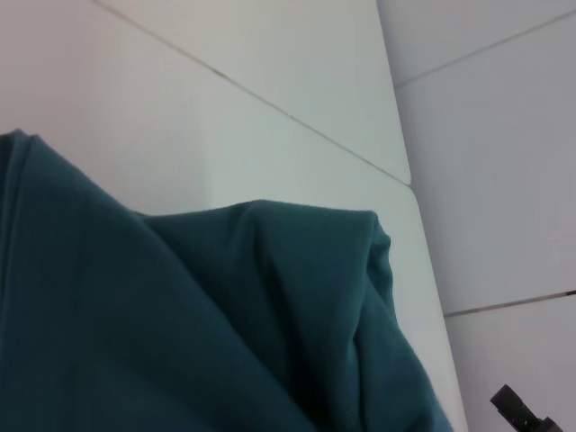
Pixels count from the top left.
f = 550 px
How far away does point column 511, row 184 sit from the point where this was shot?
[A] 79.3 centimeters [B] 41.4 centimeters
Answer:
A
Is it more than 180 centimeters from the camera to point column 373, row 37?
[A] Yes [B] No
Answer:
B
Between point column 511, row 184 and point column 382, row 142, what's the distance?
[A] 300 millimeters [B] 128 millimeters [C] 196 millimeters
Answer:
C
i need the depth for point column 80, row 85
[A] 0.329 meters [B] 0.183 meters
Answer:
A
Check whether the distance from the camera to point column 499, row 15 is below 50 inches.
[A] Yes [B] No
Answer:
A
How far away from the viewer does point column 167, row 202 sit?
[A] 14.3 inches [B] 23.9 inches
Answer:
A
